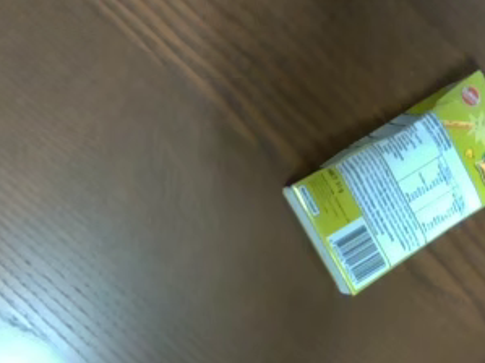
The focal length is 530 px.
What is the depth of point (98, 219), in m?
0.34
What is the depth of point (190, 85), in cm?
34.1
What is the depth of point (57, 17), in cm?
33.1
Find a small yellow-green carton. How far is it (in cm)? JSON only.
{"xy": [442, 159], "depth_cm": 32.7}
